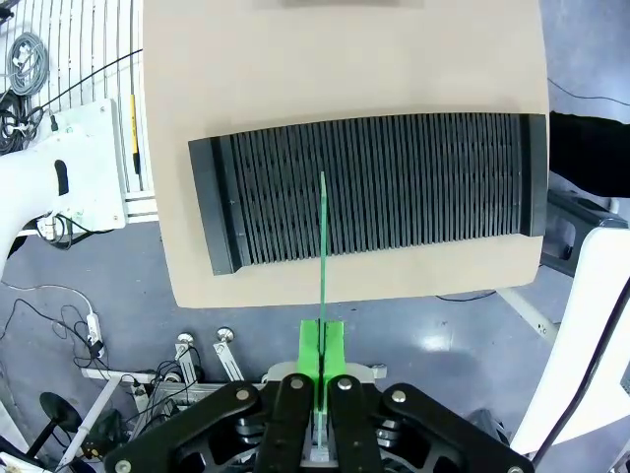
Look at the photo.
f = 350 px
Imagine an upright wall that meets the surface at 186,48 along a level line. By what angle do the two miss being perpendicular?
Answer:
0 deg
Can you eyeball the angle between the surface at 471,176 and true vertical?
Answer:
90 deg
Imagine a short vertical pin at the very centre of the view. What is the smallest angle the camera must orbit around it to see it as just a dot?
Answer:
17 deg
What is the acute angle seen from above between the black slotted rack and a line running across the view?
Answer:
7 deg
